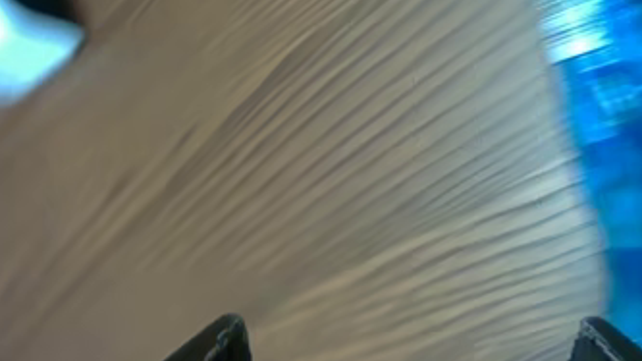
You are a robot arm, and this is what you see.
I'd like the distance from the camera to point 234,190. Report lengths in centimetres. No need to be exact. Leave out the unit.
37
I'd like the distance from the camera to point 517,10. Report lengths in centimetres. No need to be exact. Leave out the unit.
27
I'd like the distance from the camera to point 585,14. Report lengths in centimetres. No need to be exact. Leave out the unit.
23
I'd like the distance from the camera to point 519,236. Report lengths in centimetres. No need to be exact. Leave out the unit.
28
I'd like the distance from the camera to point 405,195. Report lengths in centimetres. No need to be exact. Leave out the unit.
31
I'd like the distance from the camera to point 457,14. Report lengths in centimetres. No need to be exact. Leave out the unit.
29
